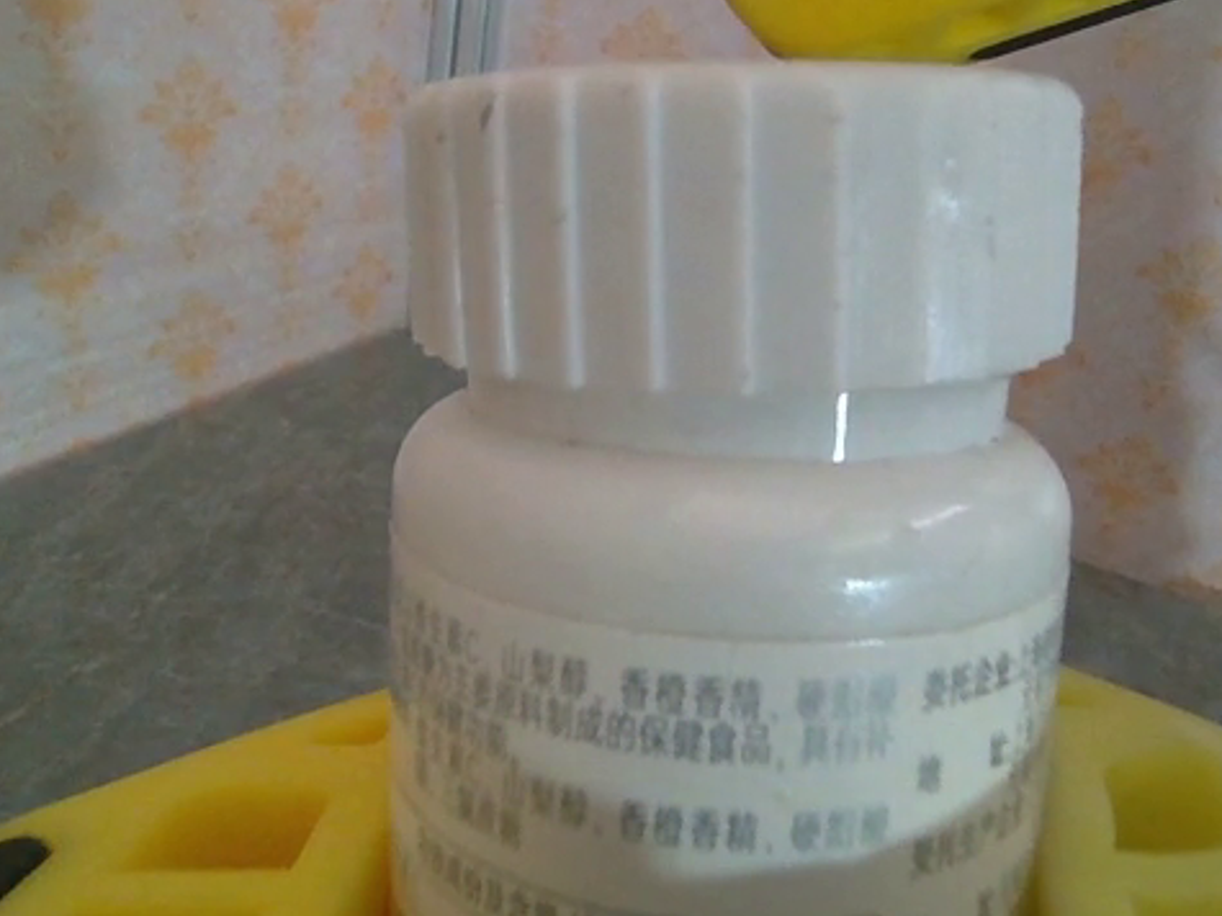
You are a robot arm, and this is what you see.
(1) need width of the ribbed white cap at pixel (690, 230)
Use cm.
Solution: About 1.6 centimeters
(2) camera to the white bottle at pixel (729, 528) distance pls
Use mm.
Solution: About 51 millimeters
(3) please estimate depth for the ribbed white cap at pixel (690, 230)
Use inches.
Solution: About 2.0 inches
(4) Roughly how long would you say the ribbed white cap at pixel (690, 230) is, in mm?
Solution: About 40 millimeters
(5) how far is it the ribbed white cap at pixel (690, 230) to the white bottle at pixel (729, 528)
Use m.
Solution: About 0.015 meters
